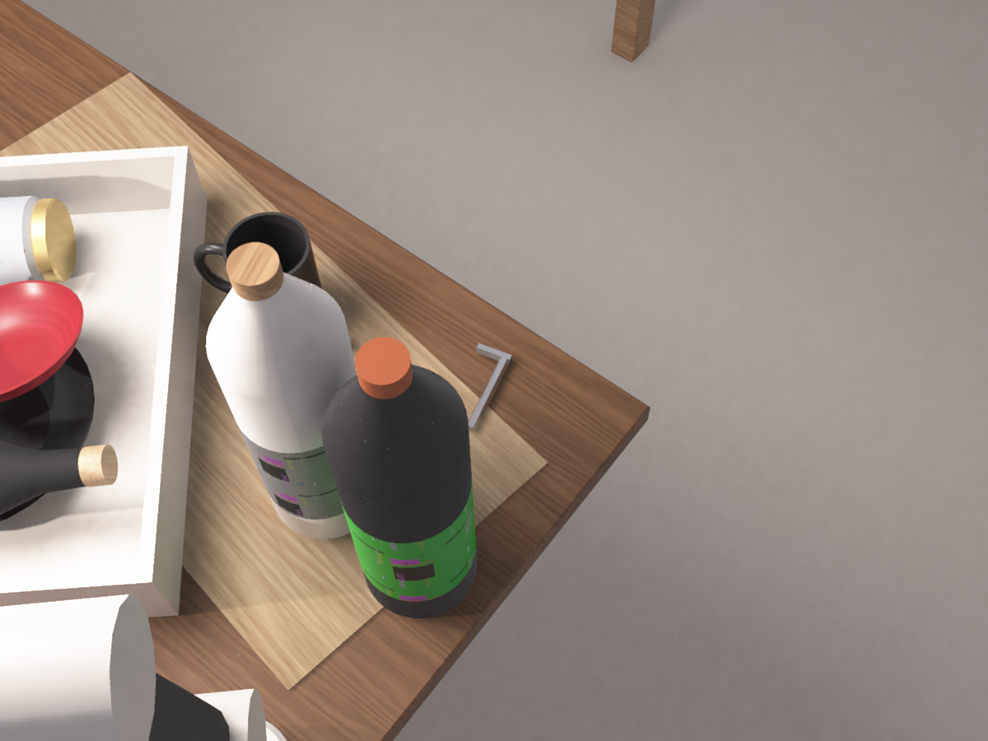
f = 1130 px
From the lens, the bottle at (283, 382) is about 27.0 inches away.
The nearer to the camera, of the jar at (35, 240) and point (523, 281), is the jar at (35, 240).
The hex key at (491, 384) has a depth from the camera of 37.4 inches.
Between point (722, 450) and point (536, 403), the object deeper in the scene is point (722, 450).
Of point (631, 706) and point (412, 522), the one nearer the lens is point (412, 522).
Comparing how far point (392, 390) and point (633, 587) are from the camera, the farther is point (633, 587).
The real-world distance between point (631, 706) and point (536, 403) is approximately 33.9 inches.
